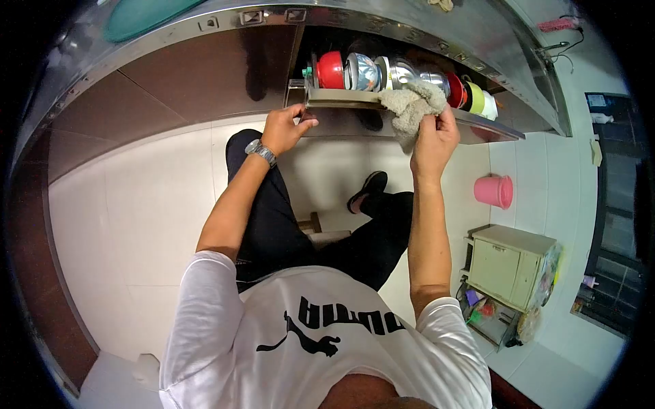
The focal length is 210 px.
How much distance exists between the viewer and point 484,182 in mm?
1248

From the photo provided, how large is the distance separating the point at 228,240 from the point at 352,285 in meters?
0.245

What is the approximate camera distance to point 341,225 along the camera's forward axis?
38.78 inches

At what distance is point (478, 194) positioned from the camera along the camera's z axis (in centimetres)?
131.3

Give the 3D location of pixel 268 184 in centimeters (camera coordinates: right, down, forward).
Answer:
(-13.6, -6.2, 45.2)

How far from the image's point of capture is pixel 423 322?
0.972ft

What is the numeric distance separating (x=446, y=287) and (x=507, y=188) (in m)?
1.403

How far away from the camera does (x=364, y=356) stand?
21.2 centimetres

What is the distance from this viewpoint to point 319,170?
1028mm

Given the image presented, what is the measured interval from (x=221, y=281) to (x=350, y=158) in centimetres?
90.9

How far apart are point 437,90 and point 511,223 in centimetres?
173.4

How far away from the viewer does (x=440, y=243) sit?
33.2 centimetres

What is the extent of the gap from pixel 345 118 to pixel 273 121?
792mm

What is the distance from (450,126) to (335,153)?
32.45 inches

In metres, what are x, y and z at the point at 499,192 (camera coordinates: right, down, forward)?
(1.217, -0.140, 1.132)

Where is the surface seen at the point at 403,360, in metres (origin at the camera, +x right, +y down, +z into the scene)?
(0.094, 0.189, 0.206)

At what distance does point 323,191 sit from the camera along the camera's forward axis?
1.041 meters

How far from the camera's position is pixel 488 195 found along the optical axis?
122.8 centimetres
